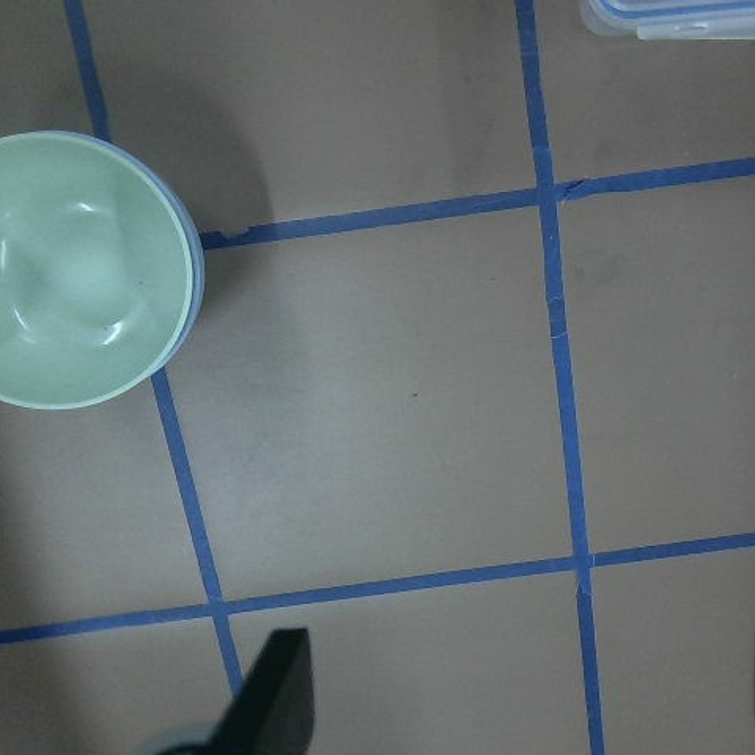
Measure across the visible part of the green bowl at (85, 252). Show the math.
True size ≈ 13.3 cm
Edge pixels: (85, 136), (85, 405)
Size in pixels = 405 − 136 = 269 px
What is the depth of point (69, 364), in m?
0.404
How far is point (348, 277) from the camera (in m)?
0.435
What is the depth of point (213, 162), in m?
0.418
